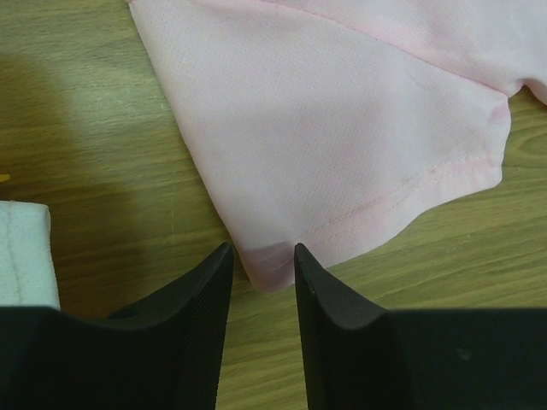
Q: what is distance of pixel [485, 91] to the camera
A: That's 16.5cm.
Q: Identify the one closer to the camera: pixel [451, 377] or pixel [341, 219].
A: Looks like pixel [451, 377].
Q: Pixel [341, 219] from pixel [402, 149], distance?
A: Straight line: 4.4cm.
Q: Give me the depth of pixel [19, 379].
A: 3.1cm, roughly.
Q: How long would a straight line from pixel [302, 378] to pixel [451, 377] be?
A: My estimate is 17.8cm.
Q: Report the depth value at pixel [434, 129].
A: That's 16.3cm.
Q: So how far away from us is pixel [402, 149] in this picture?
A: Roughly 16.1cm from the viewpoint.
Q: Find the depth of pixel [302, 378].
A: Its depth is about 18.8cm.
